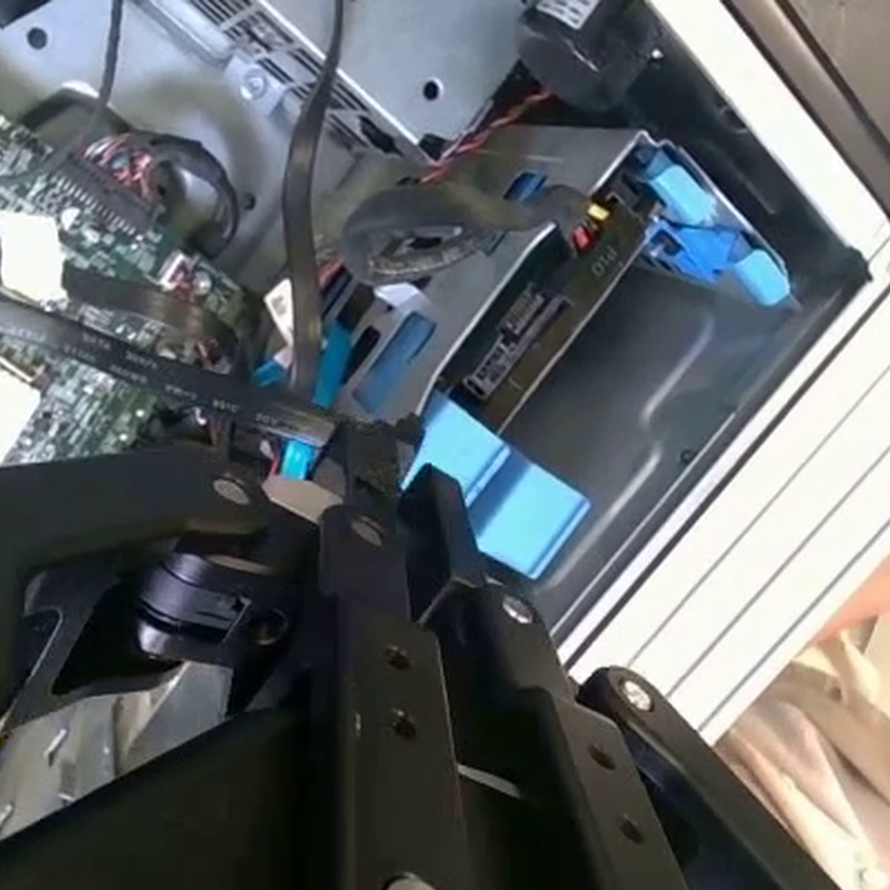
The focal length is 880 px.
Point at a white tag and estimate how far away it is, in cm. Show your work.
Location: (32, 250)
Endpoints: (0, 258), (62, 254)
Apparent span = √((62 − 0)² + (258 − 254)²) = 62 px
Physical span ≈ 1.3 cm
Depth = focal length × physical span ÷ apparent span = 880 × 1.3 ÷ 62 = 18.5 cm
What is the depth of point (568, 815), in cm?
8.3
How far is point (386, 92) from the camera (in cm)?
22.6
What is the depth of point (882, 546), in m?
0.491
